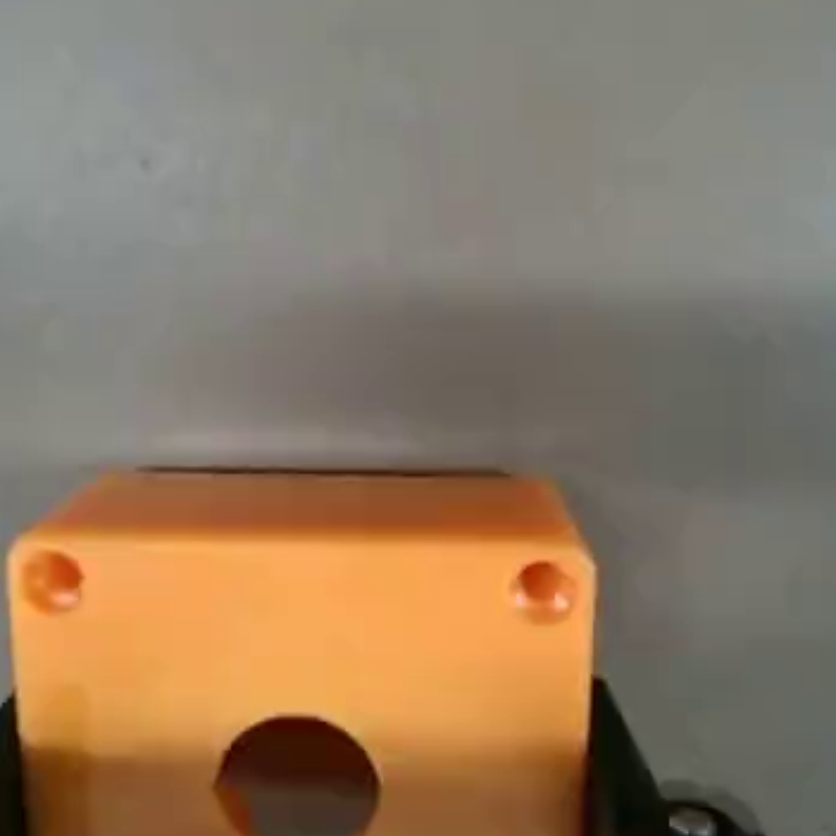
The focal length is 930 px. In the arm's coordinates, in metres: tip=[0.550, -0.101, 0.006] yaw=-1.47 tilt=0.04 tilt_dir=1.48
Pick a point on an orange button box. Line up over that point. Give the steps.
Orange button box: pixel (303, 703)
Where the gripper would land: (319, 701)
Gap right in the image ≈ 0.002 m
Gap up in the image ≈ 0.016 m
Image right, in the arm's axes = (cos(yaw), sin(yaw)) = (cos(-1.47), sin(-1.47)) = (0.101, -0.995)
Image up, in the arm's axes = (-sin(yaw), cos(yaw)) = (0.995, 0.101)
Move = gap right × image right + gap up × image up = 0.002 × (0.101, -0.995) + 0.016 × (0.995, 0.101) = (0.016, 0.000) m
Target = tip + move = (0.550, -0.101) + (0.016, 0.000) = (0.566, -0.101) m
Distance to move = √(0.016² + 0.000²) = 0.016 m
Lined up already (within 0.02 m)? 0.016 < 0.02, so yes
